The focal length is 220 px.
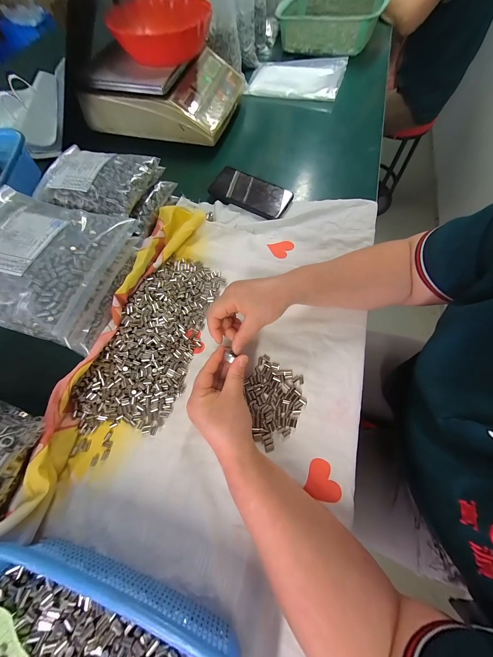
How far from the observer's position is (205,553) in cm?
23.6

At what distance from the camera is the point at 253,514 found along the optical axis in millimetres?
203

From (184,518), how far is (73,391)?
21.6cm

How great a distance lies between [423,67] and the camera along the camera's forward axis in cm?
84.2

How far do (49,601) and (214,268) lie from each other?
417mm

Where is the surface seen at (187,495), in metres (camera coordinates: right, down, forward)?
(-0.070, 0.196, 0.258)

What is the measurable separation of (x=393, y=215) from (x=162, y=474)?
6.139ft

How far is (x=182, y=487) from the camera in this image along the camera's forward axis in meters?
0.26

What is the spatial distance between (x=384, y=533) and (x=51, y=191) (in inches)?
29.51

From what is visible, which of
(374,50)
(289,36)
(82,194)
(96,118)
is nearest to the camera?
(82,194)

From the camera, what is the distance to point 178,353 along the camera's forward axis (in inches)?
12.74

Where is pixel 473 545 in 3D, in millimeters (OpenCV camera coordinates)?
(164, 157, 158)

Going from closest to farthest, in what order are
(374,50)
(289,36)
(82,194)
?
(82,194) → (289,36) → (374,50)

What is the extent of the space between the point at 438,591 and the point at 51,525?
54.5 centimetres

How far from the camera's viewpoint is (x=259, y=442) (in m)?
0.28

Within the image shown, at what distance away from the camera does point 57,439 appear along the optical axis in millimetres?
272

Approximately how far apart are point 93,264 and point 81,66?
643mm

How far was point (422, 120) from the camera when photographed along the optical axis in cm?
95.8

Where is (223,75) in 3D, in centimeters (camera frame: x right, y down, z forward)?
(-5.5, -61.7, 53.2)

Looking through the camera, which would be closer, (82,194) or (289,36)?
(82,194)

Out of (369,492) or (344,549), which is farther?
(369,492)

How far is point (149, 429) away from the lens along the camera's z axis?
0.949 ft

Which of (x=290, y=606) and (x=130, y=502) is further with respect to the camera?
(x=130, y=502)
